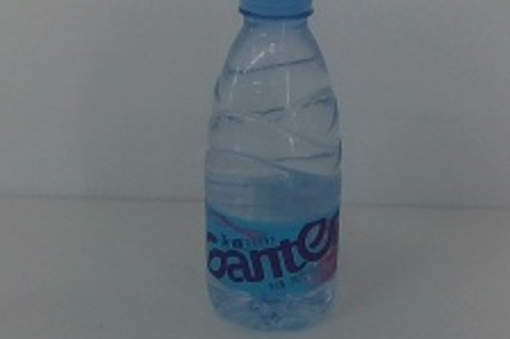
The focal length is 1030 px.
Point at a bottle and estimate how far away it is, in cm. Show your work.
Pixel: (276, 149)
Edges: (208, 149), (340, 149)
Span in pixels = 340 - 208 = 132 px
Physical span ≈ 6.3 cm
Depth = focal length × physical span / span in pixels = 1030 × 6.3 / 132 = 49.2 cm
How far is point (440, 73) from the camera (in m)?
0.608
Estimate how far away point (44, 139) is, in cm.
63.5
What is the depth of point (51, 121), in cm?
62.9
